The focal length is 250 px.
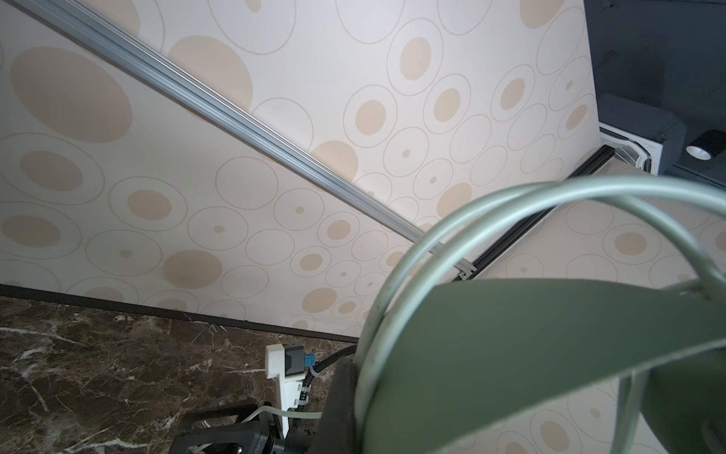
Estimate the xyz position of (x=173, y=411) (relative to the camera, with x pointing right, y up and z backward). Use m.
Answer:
(-0.316, -0.292, -0.430)

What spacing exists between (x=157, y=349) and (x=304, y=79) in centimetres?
52.3

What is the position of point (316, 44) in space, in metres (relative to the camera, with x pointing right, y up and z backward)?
(-0.063, 0.248, -0.369)

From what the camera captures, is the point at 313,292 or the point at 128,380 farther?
the point at 313,292

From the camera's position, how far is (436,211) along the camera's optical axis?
67.2 cm

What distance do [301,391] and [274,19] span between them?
45.3 centimetres

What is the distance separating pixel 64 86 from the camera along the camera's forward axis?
309 mm

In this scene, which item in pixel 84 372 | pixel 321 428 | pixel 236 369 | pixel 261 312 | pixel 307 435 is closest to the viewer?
pixel 321 428

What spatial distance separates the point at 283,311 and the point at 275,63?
0.57m

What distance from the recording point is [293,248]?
59.4 centimetres

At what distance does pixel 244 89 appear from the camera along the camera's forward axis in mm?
372

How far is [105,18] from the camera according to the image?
0.28 meters

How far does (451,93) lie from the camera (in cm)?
48.4

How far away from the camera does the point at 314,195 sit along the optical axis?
0.52m

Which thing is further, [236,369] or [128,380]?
[236,369]

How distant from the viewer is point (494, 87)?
1.664 ft

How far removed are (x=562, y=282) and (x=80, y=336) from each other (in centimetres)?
63.9

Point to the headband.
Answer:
(549, 345)
